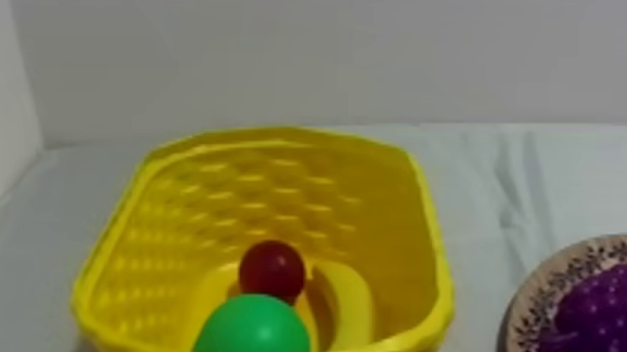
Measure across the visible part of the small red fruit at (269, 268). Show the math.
Real size ≈ 4.6 cm
Edge pixels: (240, 262), (304, 276)
Size in the image = sqrt((304 - 240)^2 + (276 - 262)^2) = 66 px
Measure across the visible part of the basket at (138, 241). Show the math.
Real size ≈ 18.8 cm
Edge pixels: (72, 290), (452, 287)
Size in the image = sqrt((452 - 72)^2 + (290 - 287)^2) = 380 px
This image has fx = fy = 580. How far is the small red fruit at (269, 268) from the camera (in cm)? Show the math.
Distance from the camera = focal length * real size / size in the image = 580 * 4.6 / 66 = 40.4 cm
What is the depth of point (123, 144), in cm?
69.8
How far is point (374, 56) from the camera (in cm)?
61.4
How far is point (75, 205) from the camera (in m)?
0.592
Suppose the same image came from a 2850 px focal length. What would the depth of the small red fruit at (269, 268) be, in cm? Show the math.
Distance from the camera = focal length * real size / size in the image = 2850 * 4.6 / 66 = 198.6 cm
